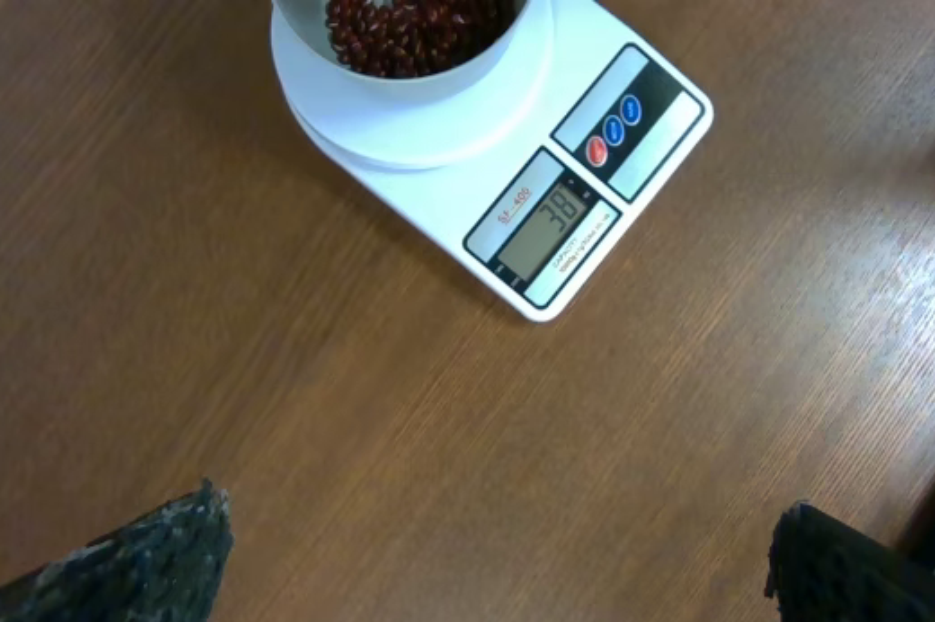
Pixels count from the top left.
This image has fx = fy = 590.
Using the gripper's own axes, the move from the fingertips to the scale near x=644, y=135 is 71 millimetres to the right, 26 millimetres up and 251 millimetres forward.
